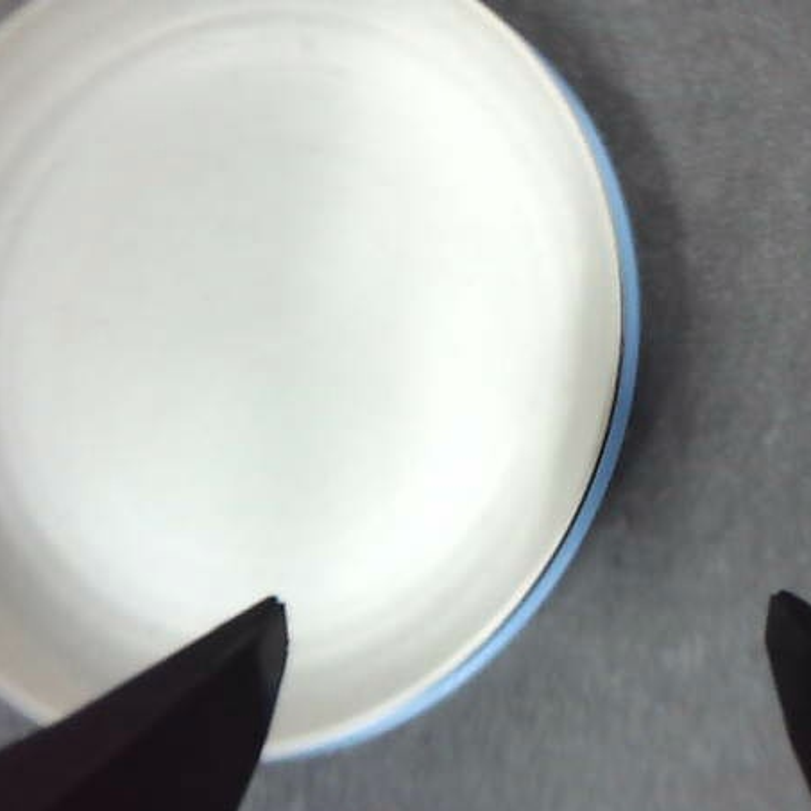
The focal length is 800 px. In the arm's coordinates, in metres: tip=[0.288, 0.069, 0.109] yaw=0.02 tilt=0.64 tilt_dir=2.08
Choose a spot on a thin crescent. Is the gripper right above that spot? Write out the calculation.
Thin crescent: at (632, 332)
Where the gripper would land: (634, 604)
Gap right in the picture ≈ 0.006 m
Gap up in the picture ≈ 0.062 m
Picture right, in the arm's axes = (cos(yaw), sin(yaw)) = (cos(0.02), sin(0.02)) = (1.000, 0.020)
Picture up, in the arm's axes = (-sin(yaw), cos(yaw)) = (-0.020, 1.000)
Move = gap right · picture right + gap up · picture up = 0.006 · (1.000, 0.020) + 0.062 · (-0.020, 1.000) = (0.005, 0.062) m
Goal = tip + move = (0.288, 0.069) + (0.005, 0.062) = (0.293, 0.131) m
Length of the move = √(0.005² + 0.062²) = 0.062 m
Lined up (within 0.02 m)? 0.062 ≥ 0.02, so no
